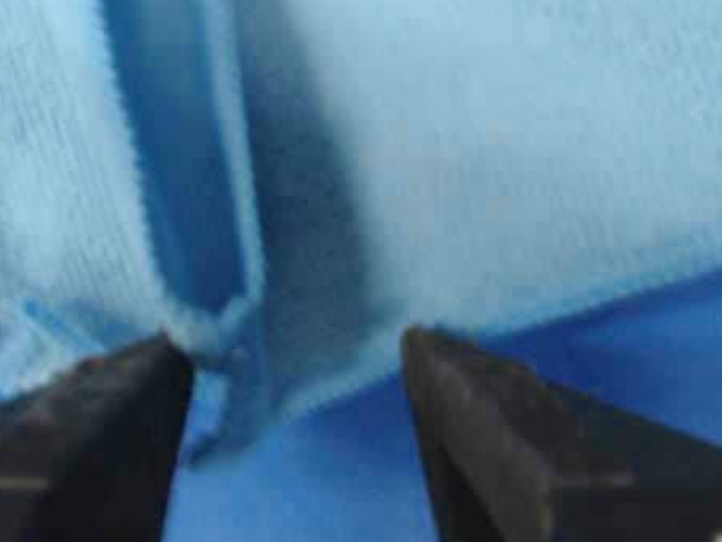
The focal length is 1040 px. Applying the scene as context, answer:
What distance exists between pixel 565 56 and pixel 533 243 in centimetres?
3.1

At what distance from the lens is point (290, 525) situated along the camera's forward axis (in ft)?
0.582

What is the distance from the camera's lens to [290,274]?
0.175 meters

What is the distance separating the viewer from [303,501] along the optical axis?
0.583 ft

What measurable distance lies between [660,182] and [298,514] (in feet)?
0.269

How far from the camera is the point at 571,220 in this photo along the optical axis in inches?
6.81

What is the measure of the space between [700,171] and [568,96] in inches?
0.97

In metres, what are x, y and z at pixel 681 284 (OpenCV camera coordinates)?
(0.052, 0.002, 0.172)

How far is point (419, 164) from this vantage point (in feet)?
0.570

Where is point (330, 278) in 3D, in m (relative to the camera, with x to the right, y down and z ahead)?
(-0.005, 0.001, 0.175)

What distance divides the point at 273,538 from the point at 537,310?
60 millimetres

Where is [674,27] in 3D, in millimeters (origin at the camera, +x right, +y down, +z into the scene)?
(50, -39, 171)

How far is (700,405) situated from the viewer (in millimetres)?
174

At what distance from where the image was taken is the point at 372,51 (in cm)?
17.3

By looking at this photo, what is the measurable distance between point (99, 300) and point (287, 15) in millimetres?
58

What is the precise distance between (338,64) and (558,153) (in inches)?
1.54

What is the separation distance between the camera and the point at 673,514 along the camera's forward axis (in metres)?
0.082

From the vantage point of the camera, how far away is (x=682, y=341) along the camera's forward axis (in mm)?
174
